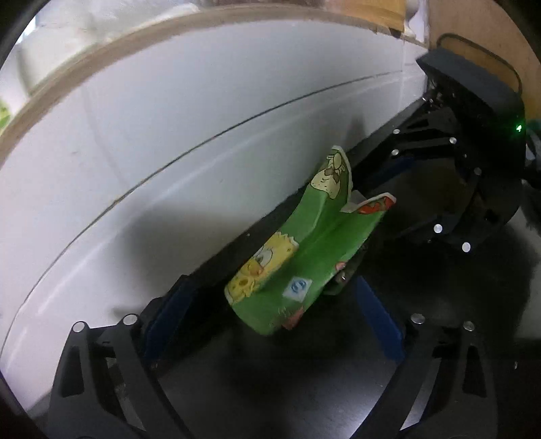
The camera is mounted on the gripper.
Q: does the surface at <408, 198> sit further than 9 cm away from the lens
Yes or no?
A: Yes.
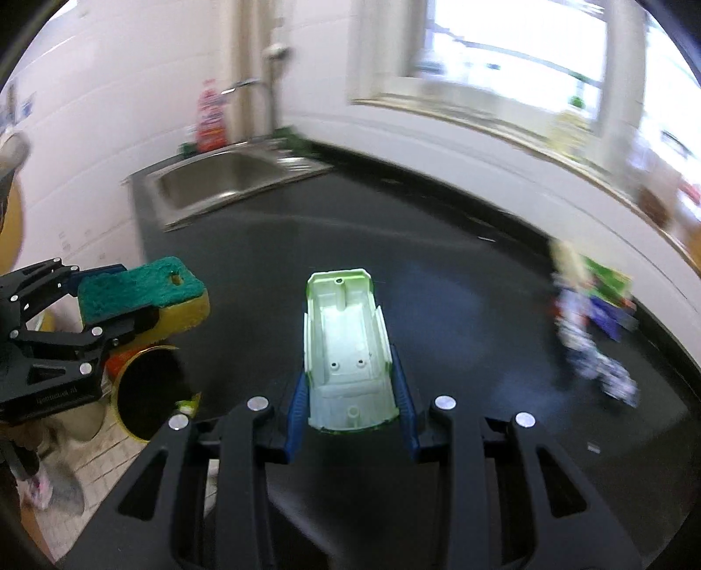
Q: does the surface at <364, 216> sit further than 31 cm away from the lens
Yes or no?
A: Yes.
